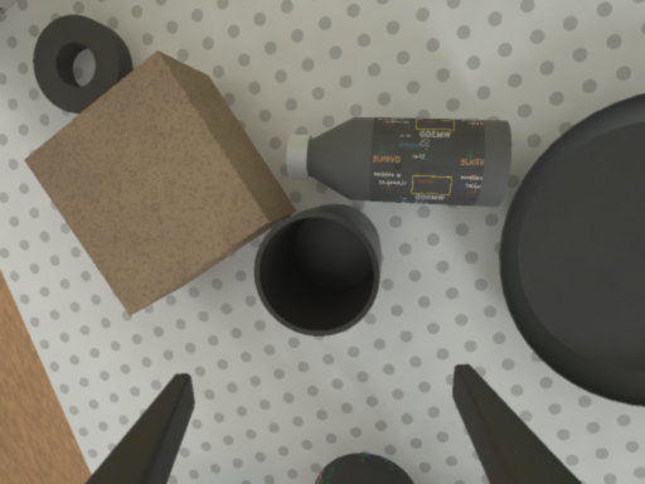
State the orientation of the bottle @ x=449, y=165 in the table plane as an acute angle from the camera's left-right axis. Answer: 2 deg
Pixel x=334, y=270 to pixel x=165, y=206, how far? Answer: 13.1 cm
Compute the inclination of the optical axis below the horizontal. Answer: 77 deg
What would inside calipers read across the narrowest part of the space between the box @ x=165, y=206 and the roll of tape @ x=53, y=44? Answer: 2.4 cm
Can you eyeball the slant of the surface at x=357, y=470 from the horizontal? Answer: 86 deg
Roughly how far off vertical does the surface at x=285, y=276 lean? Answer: 2 deg
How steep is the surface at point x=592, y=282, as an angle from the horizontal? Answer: 0 deg
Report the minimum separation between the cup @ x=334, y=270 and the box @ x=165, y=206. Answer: 0.5 cm
